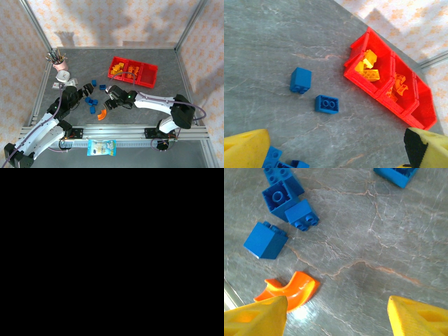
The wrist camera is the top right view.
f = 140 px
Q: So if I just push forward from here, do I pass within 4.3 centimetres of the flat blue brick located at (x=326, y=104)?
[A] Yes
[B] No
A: [B]
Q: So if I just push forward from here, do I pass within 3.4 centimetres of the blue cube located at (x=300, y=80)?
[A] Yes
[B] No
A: [B]
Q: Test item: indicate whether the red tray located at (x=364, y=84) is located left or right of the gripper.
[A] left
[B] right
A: [B]
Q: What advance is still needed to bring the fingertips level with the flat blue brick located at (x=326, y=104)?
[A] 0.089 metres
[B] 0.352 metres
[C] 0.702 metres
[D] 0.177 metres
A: [D]
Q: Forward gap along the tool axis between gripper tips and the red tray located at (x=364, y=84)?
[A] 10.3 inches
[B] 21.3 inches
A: [A]
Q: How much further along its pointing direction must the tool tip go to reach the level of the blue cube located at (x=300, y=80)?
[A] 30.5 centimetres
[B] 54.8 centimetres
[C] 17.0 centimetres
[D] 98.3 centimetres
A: [C]
